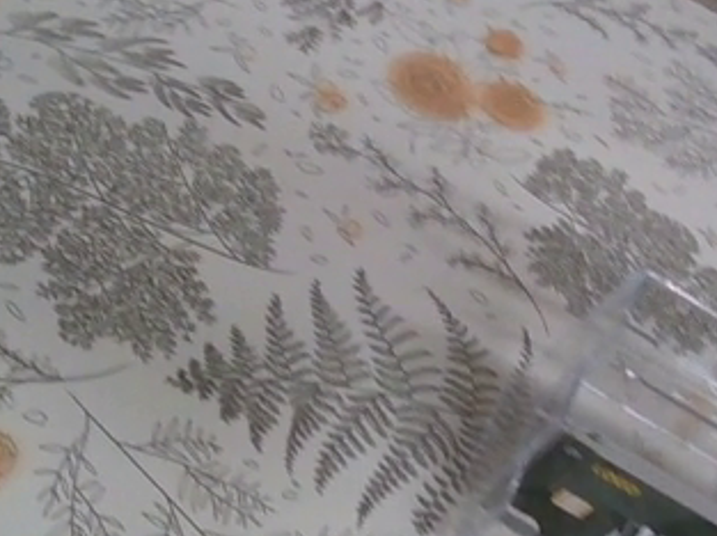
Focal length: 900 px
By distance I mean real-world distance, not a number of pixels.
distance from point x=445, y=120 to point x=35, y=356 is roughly 21 centimetres
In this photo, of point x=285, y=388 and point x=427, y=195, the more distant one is point x=427, y=195.
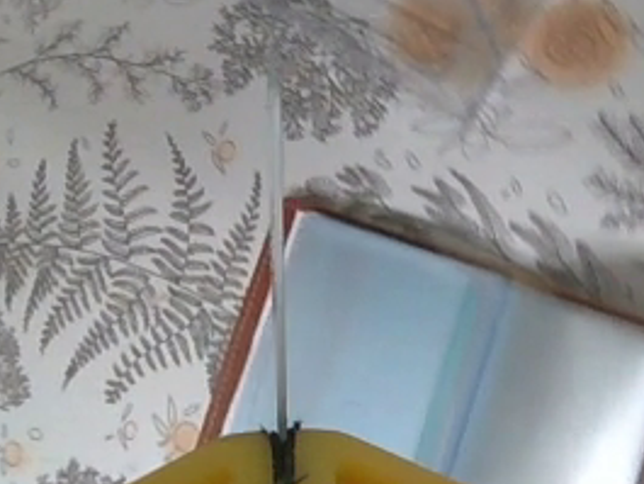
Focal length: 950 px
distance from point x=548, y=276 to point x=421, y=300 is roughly 4 centimetres
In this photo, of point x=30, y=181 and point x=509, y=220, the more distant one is point x=30, y=181.
